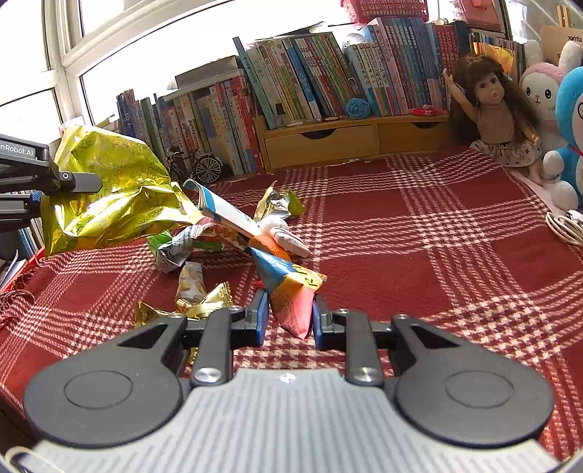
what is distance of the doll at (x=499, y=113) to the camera About 35.9cm from the camera.
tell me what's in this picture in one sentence a robot gripper faces a bed with a red and white checked cover and a pile of crumpled wrappers, while another gripper at the left holds a shiny yellow bag, with books, a doll and soft toys at the back.
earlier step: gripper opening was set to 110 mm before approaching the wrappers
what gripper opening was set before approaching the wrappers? 110 mm
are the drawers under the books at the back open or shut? shut
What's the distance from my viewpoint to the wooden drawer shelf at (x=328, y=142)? Depth: 54.9cm.
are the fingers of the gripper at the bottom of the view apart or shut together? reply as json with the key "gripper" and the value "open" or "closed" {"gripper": "open"}
